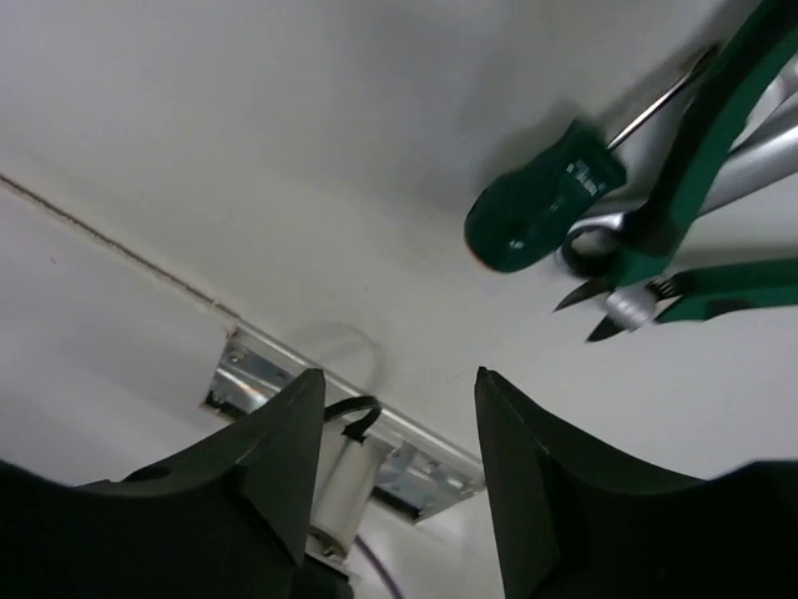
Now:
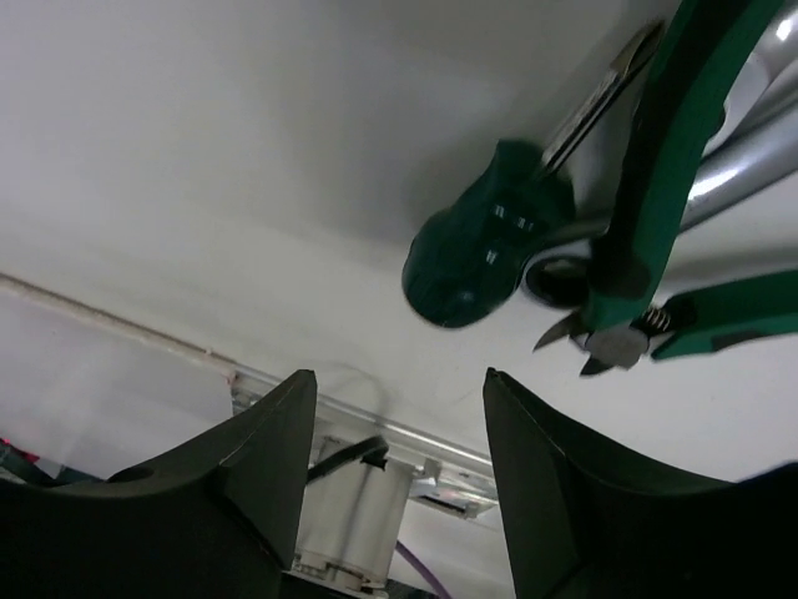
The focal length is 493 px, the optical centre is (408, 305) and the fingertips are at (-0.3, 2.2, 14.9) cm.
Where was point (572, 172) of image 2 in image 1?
[624, 156]
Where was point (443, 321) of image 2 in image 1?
[496, 263]
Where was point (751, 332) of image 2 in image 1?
[741, 302]
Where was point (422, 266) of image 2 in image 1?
[490, 210]
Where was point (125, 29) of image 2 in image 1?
out of view
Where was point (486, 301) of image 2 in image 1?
[540, 247]
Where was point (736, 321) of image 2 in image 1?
[731, 289]
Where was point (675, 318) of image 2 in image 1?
[679, 286]
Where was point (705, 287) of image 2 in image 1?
[704, 268]
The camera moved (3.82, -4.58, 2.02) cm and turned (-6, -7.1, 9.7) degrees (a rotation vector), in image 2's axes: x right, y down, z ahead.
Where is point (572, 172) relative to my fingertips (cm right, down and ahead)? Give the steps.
Match in image 1: (624, 156)
Lens distortion: small
With the camera's turn undone = (624, 156) rotated by (6, 7.1, -9.7) degrees = (676, 42)
Shift in y = 42 − 172 = -130 px
Pixels from centre = 42 − 305 = -263 px
Depth = (focal length × move down − pixels from centre × move ahead) / shift = (493 × (-4.58) − (-263) × 2.02) / (-130) = (-2257.94 − (-531.26)) / (-130) = -1726.68 / (-130) = 13.3 cm
Right of the camera = (x − centre x) × depth / focal length = (572 − 408) × 13.3 / 493 = 4.4 cm
Down from the camera = (y − centre y) × depth / focal length = (172 − 305) × 13.3 / 493 = -3.6 cm
Offset = (right, down, depth) − fingertips = (4.4, -3.6, 13.3) − (-0.3, 2.2, 14.9) = (4.7, -5.8, -1.6) cm
Between the fingers? no
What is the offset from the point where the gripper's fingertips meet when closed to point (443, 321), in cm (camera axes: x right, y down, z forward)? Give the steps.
Match in image 1: (496, 263)
Lens distortion: small
With the camera's turn undone = (496, 263) rotated by (6, 7.1, -9.7) degrees = (549, 188)
Shift in y = 188 − 321 = -133 px
Pixels from centre = 188 − 305 = -117 px
Depth = (focal length × move down − pixels from centre × move ahead) / shift = (493 × (-4.58) − (-117) × 2.02) / (-133) = (-2257.94 − (-236.34)) / (-133) = -2021.6 / (-133) = 15.2 cm
Right of the camera = (x − centre x) × depth / focal length = (443 − 408) × 15.2 / 493 = 1.1 cm
Down from the camera = (y − centre y) × depth / focal length = (321 − 305) × 15.2 / 493 = 0.5 cm
Offset = (right, down, depth) − fingertips = (1.1, 0.5, 15.2) − (-0.3, 2.2, 14.9) = (1.4, -1.7, 0.3) cm
Between the fingers? maybe
